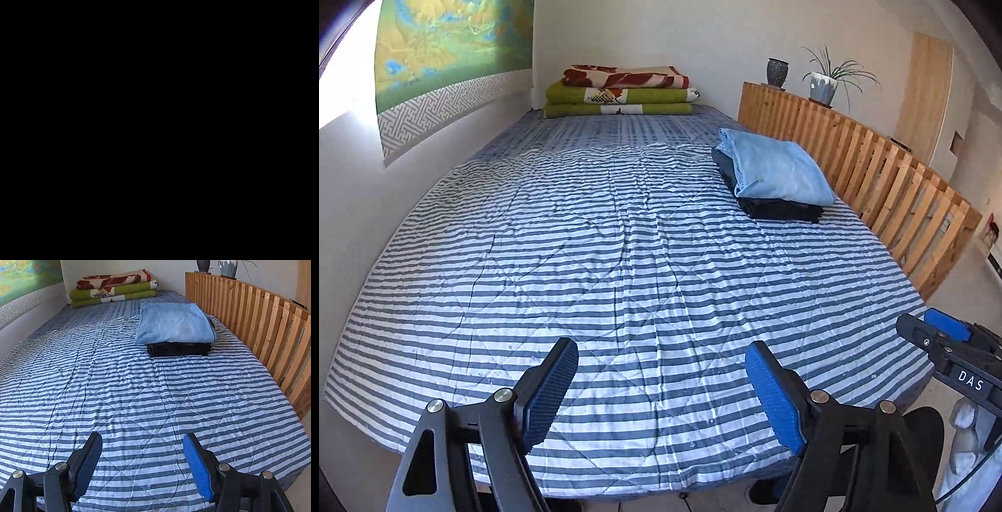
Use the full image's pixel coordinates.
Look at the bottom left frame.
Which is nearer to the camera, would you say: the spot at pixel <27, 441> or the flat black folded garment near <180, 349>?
the spot at pixel <27, 441>

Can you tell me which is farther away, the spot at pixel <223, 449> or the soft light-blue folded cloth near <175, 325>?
the soft light-blue folded cloth near <175, 325>

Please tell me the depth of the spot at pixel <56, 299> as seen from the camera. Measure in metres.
1.399 m

